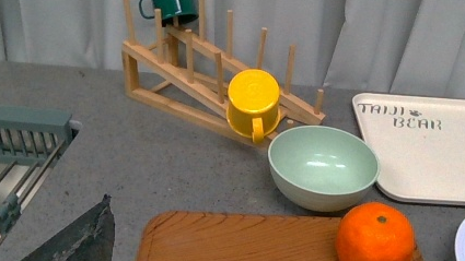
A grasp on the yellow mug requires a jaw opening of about 65 millimetres.
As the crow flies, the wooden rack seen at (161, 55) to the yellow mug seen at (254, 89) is 204 millimetres.
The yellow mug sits 569 millimetres from the camera.
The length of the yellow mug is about 94 millimetres.
